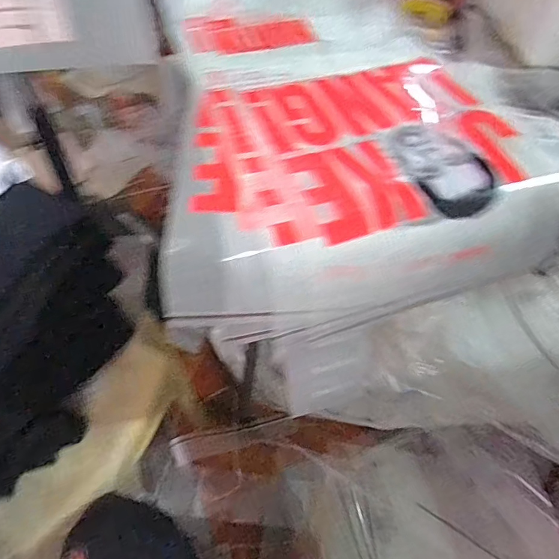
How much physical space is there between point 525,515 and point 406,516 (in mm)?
239

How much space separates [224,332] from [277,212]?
131mm

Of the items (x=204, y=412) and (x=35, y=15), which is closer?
(x=35, y=15)

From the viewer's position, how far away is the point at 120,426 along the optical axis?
63.2 cm

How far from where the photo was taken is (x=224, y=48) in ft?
2.013

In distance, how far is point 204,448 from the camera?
1.021m

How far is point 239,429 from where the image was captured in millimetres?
1053

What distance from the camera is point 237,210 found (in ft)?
1.480

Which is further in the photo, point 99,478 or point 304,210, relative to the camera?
point 99,478

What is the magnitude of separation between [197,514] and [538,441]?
0.647 meters

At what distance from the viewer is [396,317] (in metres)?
0.635

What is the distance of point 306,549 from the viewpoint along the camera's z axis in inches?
37.68

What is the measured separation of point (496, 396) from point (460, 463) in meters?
0.420

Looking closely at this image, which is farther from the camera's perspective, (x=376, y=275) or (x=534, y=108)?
(x=534, y=108)

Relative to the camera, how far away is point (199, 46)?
2.000 feet

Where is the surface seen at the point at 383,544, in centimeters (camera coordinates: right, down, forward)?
(20.5, 52.5, 96.2)

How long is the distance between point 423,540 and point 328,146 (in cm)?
84.0

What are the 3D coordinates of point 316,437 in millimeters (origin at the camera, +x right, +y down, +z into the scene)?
(83, 356, 1074)

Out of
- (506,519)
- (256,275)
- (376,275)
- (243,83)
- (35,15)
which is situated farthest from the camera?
(506,519)

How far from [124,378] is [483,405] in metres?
0.525

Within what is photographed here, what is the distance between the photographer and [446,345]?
641 millimetres

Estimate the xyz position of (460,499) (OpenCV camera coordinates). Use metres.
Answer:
(0.372, 0.452, 1.002)

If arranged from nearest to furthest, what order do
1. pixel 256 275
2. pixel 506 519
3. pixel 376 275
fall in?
pixel 256 275, pixel 376 275, pixel 506 519
